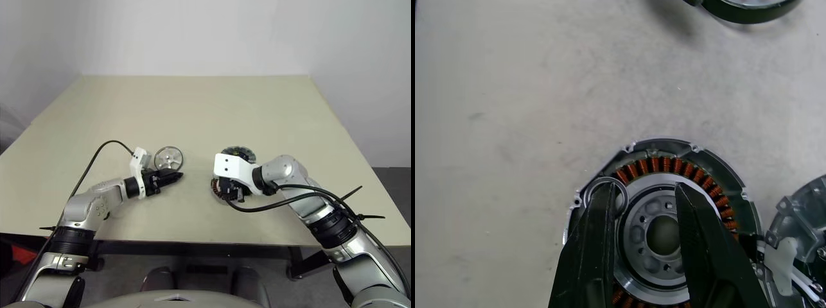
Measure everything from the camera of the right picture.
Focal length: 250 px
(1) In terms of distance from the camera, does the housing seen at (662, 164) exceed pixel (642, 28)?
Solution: No
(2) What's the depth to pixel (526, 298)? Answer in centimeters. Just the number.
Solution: 10.5
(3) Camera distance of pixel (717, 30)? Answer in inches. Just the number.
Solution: 6.8
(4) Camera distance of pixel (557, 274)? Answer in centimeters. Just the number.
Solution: 6.0
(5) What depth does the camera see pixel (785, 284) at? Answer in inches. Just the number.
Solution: 3.8
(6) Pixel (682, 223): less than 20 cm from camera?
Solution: Yes
